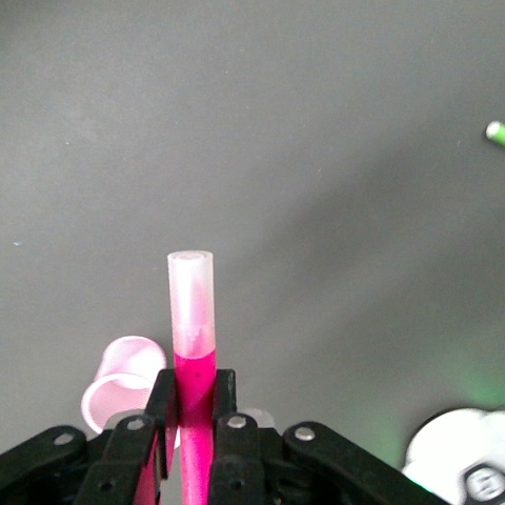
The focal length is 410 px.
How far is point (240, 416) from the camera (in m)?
0.121
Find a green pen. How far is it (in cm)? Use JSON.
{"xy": [501, 134], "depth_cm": 48.5}
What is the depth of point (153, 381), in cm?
47.2
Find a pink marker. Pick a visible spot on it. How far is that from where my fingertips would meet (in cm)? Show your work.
Where the fingertips would meet: at (197, 411), depth: about 16.4 cm
Pink marker: at (190, 267), depth: about 14.0 cm
Forward = object depth - fingertip depth = 14.0 - 16.4 = -2.4 cm
Right of the fingertips: about -0.1 cm
Down from the fingertips: about -5.9 cm
Total distance = sqrt(forward^2 + right^2 + down^2) = sqrt((-2.4)^2 + (-0.1)^2 + (-5.9)^2) = 6.4 cm
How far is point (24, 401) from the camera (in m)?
0.559
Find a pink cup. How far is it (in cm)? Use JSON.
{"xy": [132, 362], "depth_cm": 50.3}
